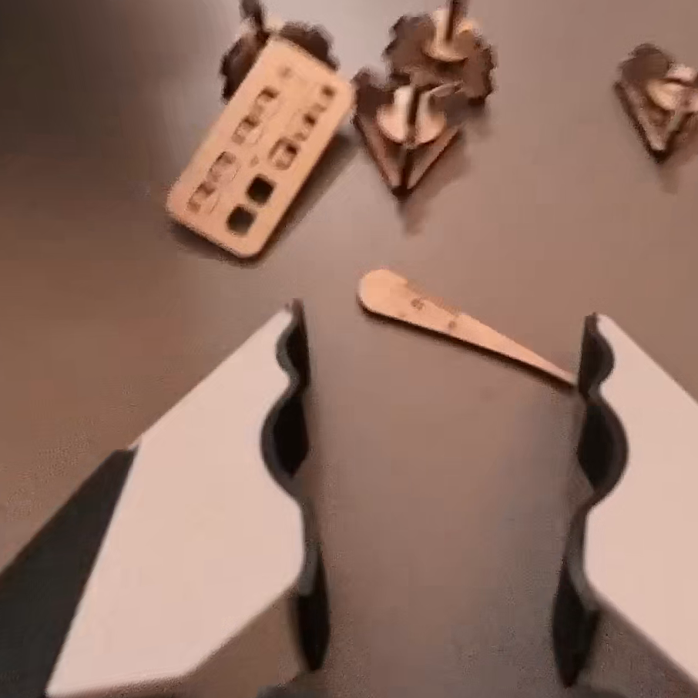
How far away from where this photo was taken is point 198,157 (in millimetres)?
162

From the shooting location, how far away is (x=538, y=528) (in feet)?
0.462

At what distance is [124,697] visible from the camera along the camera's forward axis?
6.4 centimetres

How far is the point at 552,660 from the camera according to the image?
0.432ft

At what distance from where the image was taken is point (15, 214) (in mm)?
168

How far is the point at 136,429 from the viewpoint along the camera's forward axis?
5.93 inches

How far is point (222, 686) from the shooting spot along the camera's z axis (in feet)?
0.216

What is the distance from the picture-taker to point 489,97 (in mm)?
179

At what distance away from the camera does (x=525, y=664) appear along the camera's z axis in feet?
0.432

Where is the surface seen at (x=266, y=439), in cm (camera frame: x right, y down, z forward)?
(-1.1, 1.4, 9.6)
